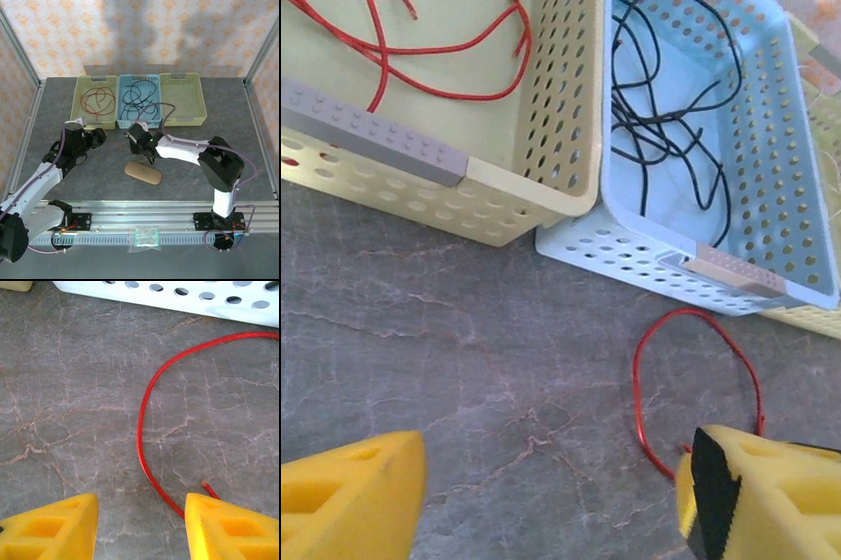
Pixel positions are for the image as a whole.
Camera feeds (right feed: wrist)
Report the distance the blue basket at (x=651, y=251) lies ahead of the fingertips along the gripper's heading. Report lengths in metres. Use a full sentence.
The forward distance from the fingertips along the gripper's pointing direction to the blue basket at (x=651, y=251) is 0.168 meters.
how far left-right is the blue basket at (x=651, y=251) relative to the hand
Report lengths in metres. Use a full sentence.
To be in line with the blue basket at (x=651, y=251), the fingertips should slide 0.051 meters right.
